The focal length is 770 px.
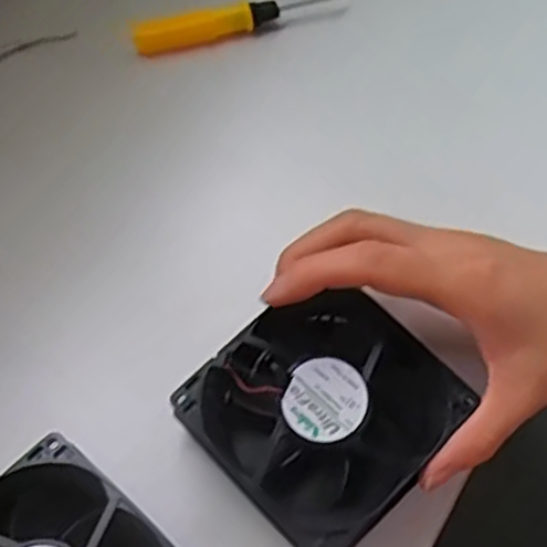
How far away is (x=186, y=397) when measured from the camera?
0.318 metres

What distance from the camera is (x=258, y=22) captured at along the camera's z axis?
485 millimetres

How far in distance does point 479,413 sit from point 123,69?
0.300 m

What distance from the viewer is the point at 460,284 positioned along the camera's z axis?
0.970 ft

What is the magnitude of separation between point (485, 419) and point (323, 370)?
0.068 meters

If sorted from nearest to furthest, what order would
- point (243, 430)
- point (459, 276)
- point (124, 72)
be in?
point (459, 276) → point (243, 430) → point (124, 72)

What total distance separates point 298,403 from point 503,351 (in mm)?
84

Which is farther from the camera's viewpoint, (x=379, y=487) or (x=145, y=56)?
(x=145, y=56)

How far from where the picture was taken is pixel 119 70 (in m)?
0.472

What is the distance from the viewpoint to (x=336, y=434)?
1.002ft

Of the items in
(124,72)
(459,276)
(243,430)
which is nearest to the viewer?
(459,276)

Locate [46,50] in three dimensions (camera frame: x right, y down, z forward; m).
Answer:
(-0.135, -0.133, 0.475)

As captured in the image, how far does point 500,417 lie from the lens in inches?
11.84

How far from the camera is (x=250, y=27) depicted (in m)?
0.484

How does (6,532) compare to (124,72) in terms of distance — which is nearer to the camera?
(6,532)

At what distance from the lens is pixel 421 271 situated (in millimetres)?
296

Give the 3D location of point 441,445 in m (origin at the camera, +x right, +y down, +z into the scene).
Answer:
(0.067, 0.068, 0.301)

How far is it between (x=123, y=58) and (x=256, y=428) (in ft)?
0.847

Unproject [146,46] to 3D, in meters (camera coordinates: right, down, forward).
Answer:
(-0.076, -0.135, 0.472)

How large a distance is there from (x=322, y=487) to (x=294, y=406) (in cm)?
3.4

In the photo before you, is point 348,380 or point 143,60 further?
point 143,60

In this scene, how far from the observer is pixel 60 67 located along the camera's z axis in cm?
46.9

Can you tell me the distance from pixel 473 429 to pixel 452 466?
0.67 inches
